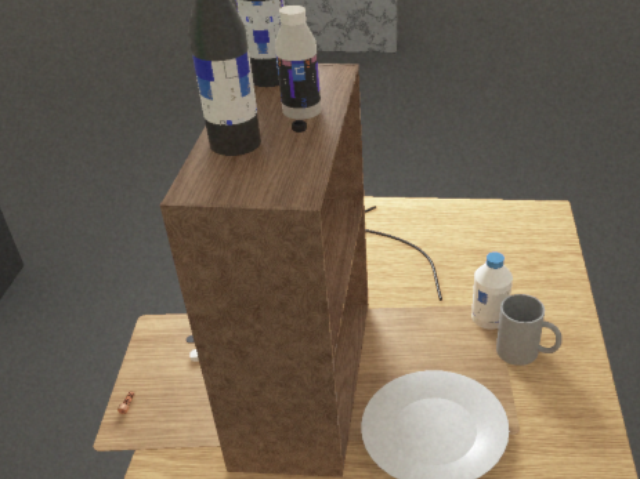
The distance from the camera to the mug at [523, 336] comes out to 45.4 in.
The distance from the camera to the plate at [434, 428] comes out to 43.3 in.
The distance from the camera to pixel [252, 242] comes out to 32.2 in.
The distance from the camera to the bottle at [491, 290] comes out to 47.9 in.
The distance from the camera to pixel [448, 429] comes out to 43.1 in.
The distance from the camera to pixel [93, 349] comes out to 89.9 in.
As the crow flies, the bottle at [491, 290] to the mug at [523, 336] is 4.0 in.
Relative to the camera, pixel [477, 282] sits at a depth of 48.4 in.
